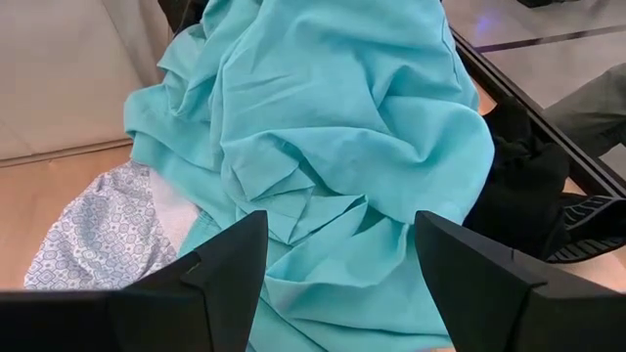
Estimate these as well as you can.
- What distance separates the turquoise garment near <333, 128> from point <318, 215>? Give it in millimetres. Just the number.
= 62
- Depth to the turquoise garment near <333, 128>, please. Give it in millimetres. Just the number.
= 217
- Give me the depth of point <288, 33>. Give it in millimetres. Just the number.
= 218
- What's the z-distance of point <557, 82> from the camera? Give it in millimetres. Just the number.
= 1865
